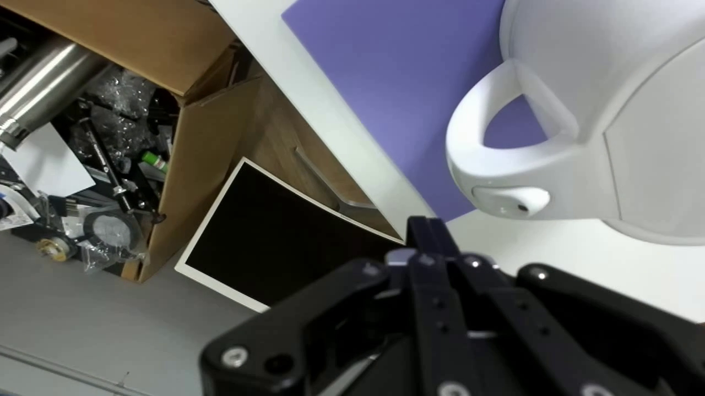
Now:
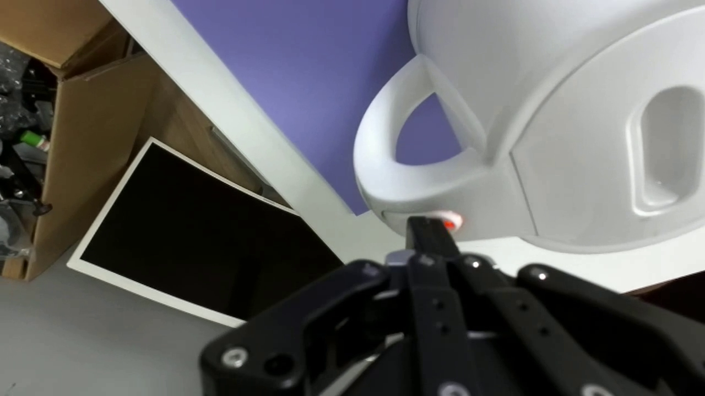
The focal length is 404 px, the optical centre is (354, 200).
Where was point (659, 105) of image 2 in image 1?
out of view
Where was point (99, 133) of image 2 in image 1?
[205, 153]
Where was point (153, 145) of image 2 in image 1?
[245, 164]
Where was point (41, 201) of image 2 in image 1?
[157, 211]
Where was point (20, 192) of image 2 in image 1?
[142, 203]
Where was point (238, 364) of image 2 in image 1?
on the gripper
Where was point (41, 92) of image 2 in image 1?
[162, 118]
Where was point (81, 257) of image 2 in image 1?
[186, 262]
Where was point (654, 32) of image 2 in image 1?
out of view
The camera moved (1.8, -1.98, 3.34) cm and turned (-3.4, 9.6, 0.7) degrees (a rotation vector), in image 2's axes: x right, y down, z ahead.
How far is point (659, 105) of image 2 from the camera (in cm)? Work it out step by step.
Same point in image 1: out of view, so can't triangulate
Estimated depth ≈ 13.0 cm
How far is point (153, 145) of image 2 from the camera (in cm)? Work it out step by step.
Same point in image 1: (245, 164)
Lens distortion: small
Without the rotation = (245, 164) rotated by (3.4, -9.6, -0.7) degrees = (166, 138)
Parallax in x = 166 − 153 = 13 px
Pixels from centre = 166 − 354 = -188 px
Depth = (focal length × move right − pixels from centre × move ahead) / parallax = (404 × 1.8 − (-188) × 3.34) / 13 = (727.2 − (-627.92)) / 13 = 1355.12 / 13 = 104.2 cm
